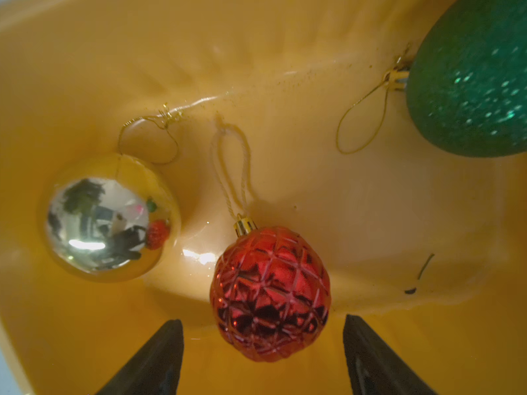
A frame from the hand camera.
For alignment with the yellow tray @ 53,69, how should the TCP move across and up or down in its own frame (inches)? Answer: 2.7 inches to the left and 3.7 inches up
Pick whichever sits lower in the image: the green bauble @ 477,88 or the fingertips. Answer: the fingertips
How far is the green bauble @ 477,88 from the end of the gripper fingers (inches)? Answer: approximately 4.8 inches
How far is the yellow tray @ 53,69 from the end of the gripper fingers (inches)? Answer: approximately 4.7 inches
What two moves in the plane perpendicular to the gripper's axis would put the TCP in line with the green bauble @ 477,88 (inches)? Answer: 3.2 inches to the right and 3.4 inches up
